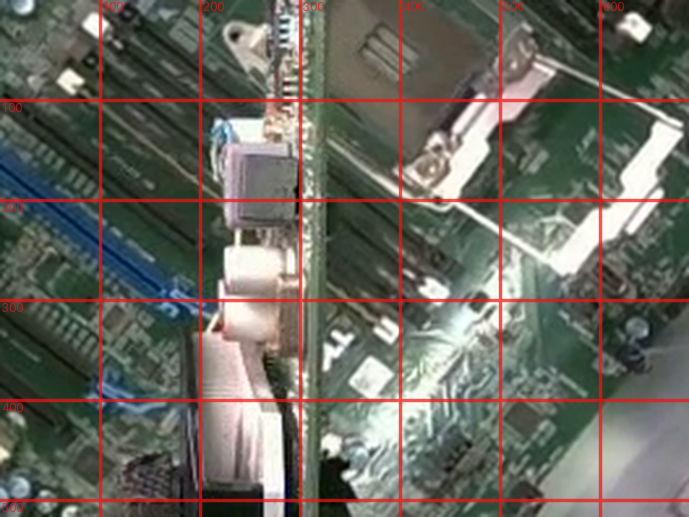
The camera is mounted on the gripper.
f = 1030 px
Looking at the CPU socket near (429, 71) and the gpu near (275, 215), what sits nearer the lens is the gpu.
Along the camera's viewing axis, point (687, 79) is 39.3 cm out.
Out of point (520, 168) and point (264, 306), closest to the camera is point (264, 306).
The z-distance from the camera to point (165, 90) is 35.4 cm.
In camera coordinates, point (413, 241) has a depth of 37.5 cm.
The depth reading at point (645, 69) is 38.9 cm.
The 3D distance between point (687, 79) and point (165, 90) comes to 19.0 cm.
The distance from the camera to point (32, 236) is 35.6 cm.
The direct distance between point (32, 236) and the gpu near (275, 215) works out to 24.3 cm.
